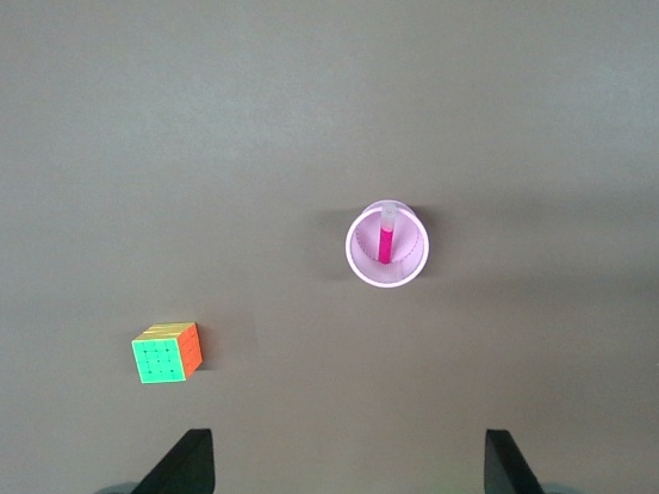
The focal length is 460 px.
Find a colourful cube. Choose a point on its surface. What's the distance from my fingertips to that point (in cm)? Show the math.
Where the fingertips would meet: pixel (349, 457), depth ≈ 16.4 cm
Colourful cube: pixel (167, 350), depth ≈ 58.5 cm
Ahead = object depth - fingertip depth = 58.5 - 16.4 = 42.1 cm
Right of the fingertips ≈ -25.9 cm
Down from the fingertips ≈ 2.3 cm
Total distance = √(ahead² + right² + down²) = √(42.1² + (-25.9)² + 2.3²) = 49.5 cm
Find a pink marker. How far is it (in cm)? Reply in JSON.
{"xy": [390, 209], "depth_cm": 48.5}
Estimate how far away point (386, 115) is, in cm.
55.7
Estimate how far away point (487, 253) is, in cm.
60.1
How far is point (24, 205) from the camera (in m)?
0.596
